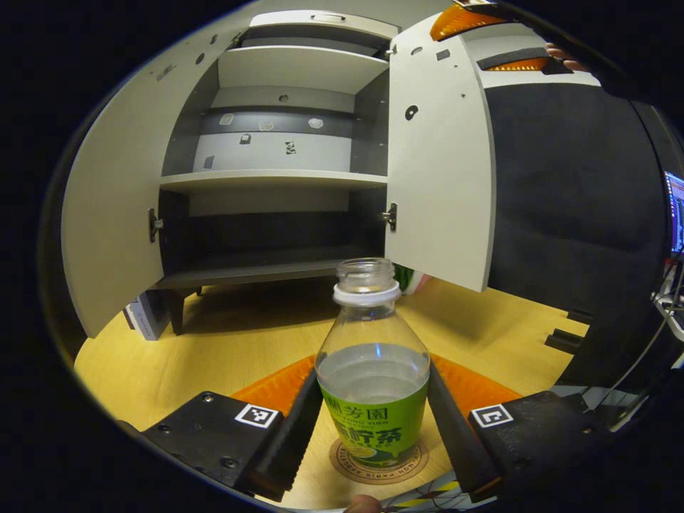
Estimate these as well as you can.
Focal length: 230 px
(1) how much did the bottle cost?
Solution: can't tell from the photo
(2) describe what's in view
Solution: A clear bottle with a green label stands uncapped between the gripper's jaws, with an open, mostly empty white and grey cabinet behind it.
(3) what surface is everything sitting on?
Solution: a light wooden tabletop
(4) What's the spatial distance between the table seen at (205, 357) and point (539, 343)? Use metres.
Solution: 0.650
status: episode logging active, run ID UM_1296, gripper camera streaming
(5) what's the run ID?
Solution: UM_1296
